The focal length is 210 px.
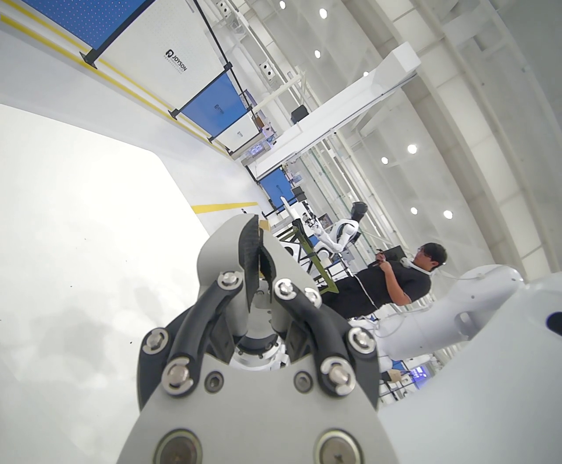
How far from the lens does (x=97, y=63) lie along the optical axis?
6.184 ft

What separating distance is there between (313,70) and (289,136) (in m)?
2.57

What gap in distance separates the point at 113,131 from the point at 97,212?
1756 mm

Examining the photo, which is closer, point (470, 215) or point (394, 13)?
point (394, 13)

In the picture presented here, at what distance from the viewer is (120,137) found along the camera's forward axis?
5.492 feet

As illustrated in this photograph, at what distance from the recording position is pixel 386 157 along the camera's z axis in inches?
267.41

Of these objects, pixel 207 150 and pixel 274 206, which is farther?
pixel 274 206

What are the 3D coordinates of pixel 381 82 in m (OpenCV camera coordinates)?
(2.930, -3.836, 5.086)

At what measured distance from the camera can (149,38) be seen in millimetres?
1977

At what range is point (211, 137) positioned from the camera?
14.433 ft

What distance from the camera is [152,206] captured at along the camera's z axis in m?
0.52

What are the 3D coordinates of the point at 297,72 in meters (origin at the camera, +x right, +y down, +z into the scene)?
(0.975, -5.023, 6.320)

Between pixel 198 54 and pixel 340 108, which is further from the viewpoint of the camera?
pixel 340 108

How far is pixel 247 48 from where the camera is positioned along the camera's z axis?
572.2 cm

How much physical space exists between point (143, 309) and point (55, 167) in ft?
0.93

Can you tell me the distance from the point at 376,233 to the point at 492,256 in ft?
10.83

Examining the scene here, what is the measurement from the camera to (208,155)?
365.0 cm
